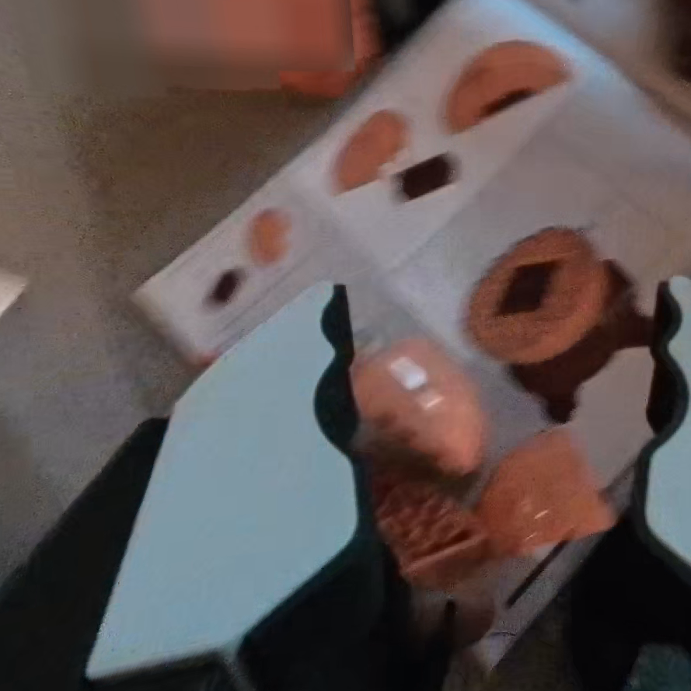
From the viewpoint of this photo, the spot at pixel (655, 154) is 20.9 centimetres away.
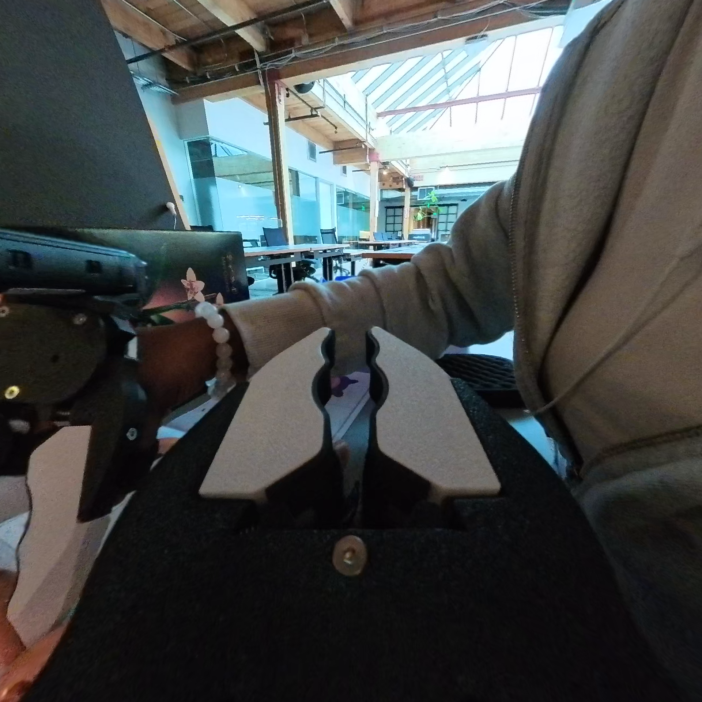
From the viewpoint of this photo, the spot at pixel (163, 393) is 17.6 centimetres away.
